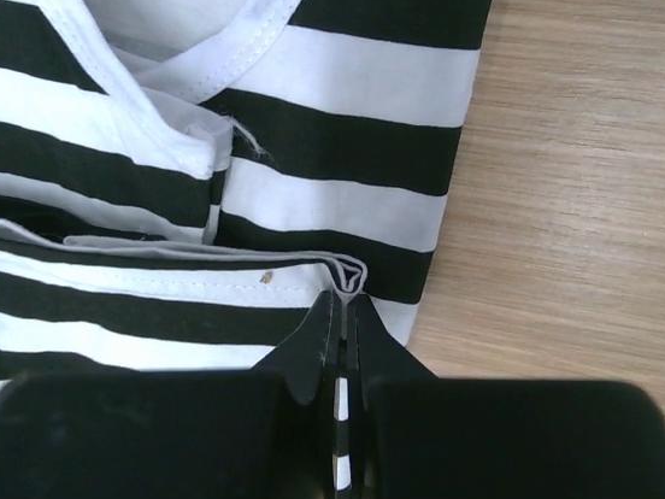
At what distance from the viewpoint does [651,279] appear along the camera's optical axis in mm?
134

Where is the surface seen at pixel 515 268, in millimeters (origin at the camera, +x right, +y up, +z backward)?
(57, -6, -144)

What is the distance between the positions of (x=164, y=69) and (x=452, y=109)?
79 millimetres

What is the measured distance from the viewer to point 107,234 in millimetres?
161

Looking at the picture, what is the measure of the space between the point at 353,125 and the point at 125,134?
64 mm

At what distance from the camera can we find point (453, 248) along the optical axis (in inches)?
5.77

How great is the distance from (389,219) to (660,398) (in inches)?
4.31

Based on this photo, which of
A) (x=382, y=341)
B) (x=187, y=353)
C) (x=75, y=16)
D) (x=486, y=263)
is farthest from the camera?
(x=187, y=353)

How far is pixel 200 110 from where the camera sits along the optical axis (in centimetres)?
13.0

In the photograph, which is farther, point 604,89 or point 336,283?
point 336,283

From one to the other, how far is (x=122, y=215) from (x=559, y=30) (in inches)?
5.45

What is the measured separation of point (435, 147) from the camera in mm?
126

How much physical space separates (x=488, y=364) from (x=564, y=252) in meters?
0.05

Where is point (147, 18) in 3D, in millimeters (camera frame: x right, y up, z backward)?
(-51, 64, -131)

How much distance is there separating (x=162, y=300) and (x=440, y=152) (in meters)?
0.10

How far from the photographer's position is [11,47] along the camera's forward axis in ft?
0.45

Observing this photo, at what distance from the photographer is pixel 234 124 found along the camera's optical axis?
0.13 meters

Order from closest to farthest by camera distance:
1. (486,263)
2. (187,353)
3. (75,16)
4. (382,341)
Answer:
(382,341) → (75,16) → (486,263) → (187,353)

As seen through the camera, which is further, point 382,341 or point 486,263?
point 486,263

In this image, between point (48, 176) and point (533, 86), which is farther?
point (48, 176)

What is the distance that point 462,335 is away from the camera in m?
0.16

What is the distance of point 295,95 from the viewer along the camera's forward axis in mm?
125

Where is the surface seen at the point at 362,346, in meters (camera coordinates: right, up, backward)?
(0.006, -0.020, -0.096)
